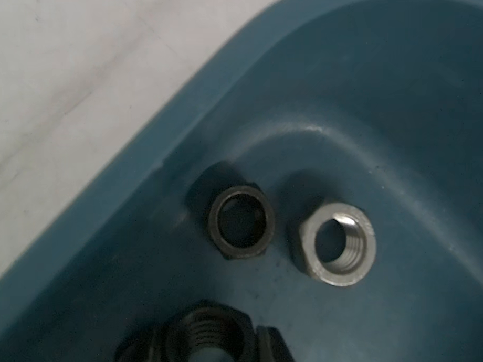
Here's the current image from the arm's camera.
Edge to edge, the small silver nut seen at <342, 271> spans 24 mm.
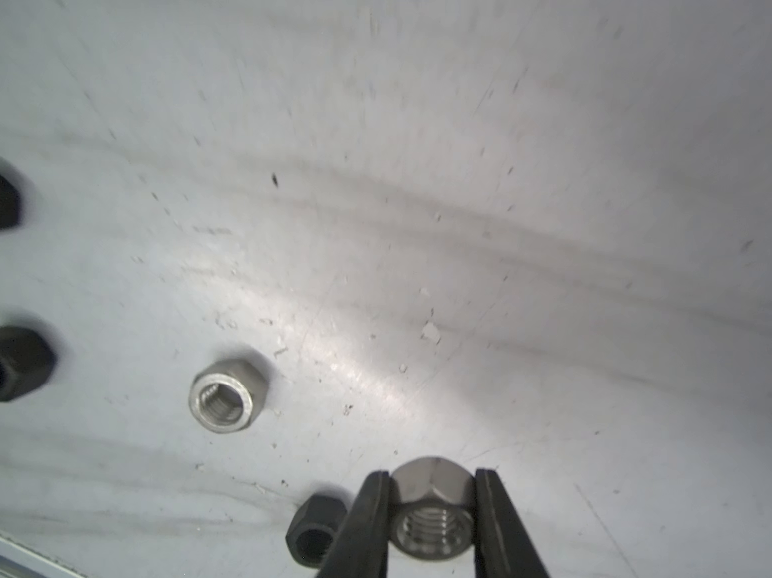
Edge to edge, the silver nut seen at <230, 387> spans 25 mm.
